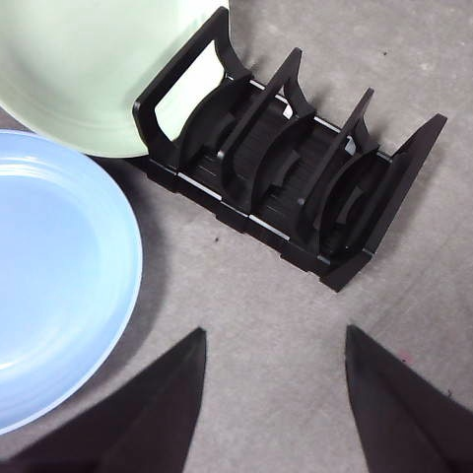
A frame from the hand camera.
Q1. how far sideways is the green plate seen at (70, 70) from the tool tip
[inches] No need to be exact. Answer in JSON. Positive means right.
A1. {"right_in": -5}

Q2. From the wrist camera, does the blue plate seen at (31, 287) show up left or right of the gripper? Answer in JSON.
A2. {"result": "left"}

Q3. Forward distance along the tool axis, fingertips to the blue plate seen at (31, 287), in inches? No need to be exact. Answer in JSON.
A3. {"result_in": 6}

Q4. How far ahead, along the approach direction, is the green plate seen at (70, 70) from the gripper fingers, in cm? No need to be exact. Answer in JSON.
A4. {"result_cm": 21}

